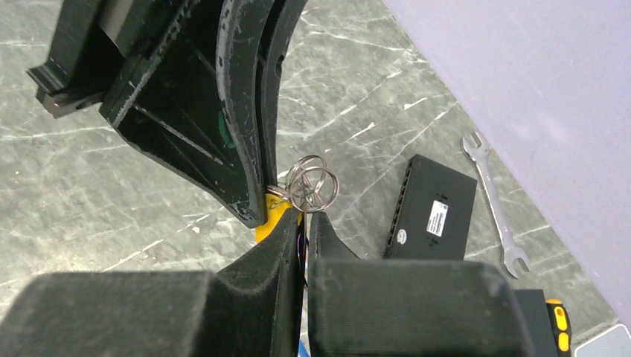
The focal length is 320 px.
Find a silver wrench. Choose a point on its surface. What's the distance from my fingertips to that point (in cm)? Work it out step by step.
Where the fingertips would meet: pixel (308, 217), depth: about 14.9 cm
Silver wrench: pixel (513, 253), depth: about 46.6 cm
Forward = object depth - fingertip depth = 46.6 - 14.9 = 31.7 cm
Right of the fingertips: about 28.6 cm
Down from the fingertips: about 9.2 cm
Distance = sqrt(forward^2 + right^2 + down^2) = sqrt(31.7^2 + 28.6^2 + 9.2^2) = 43.7 cm
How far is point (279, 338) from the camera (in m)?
0.06
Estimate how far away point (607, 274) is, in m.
0.47
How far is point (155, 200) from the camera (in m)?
0.39
